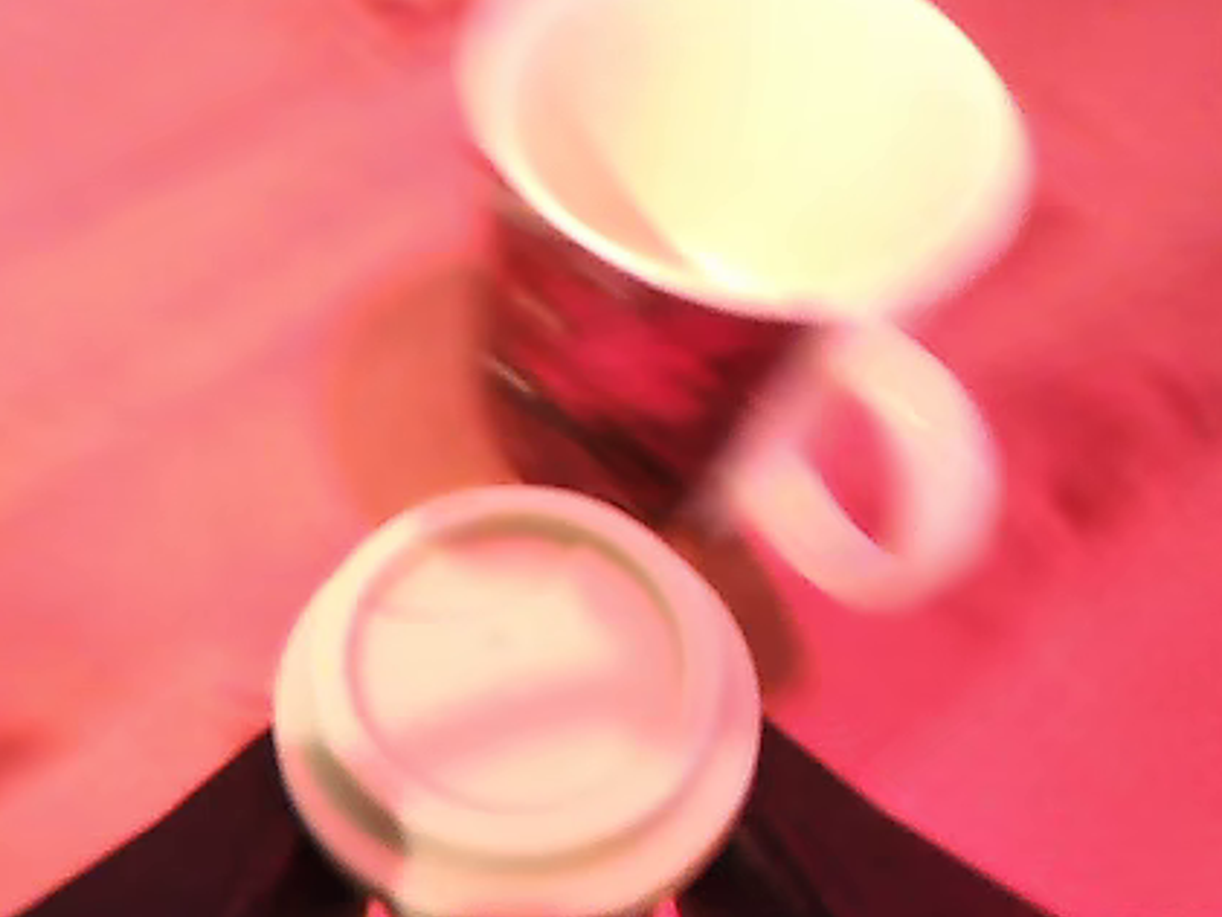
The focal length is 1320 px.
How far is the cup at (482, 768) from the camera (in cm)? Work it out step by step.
Actual size ≈ 3.2 cm
Edges: (366, 885), (687, 565)
Size in the image = √((687 − 366)² + (885 − 565)²) = 453 px
Distance from the camera = focal length × actual size / size in the image = 1320 × 3.2 / 453 = 9.3 cm
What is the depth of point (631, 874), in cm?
8.7
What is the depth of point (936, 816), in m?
0.22
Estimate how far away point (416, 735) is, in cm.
9.1
